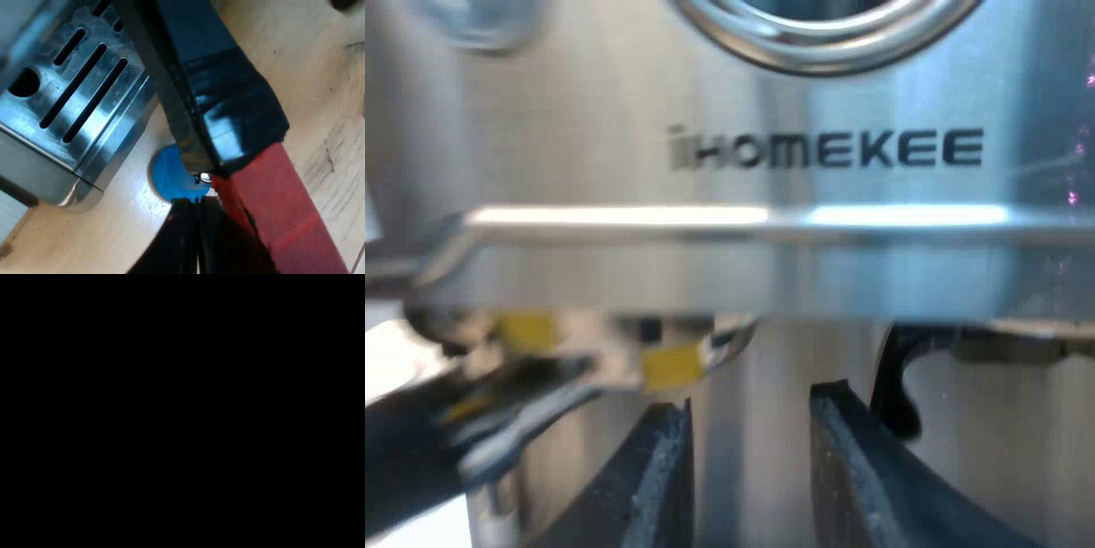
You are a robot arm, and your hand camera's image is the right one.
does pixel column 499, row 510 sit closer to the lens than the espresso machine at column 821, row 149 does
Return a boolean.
False
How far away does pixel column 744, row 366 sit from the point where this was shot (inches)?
9
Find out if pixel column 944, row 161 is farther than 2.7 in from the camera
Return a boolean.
True
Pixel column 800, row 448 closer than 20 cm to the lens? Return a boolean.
False
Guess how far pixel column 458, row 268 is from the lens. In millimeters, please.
107
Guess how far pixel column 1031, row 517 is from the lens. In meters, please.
0.24
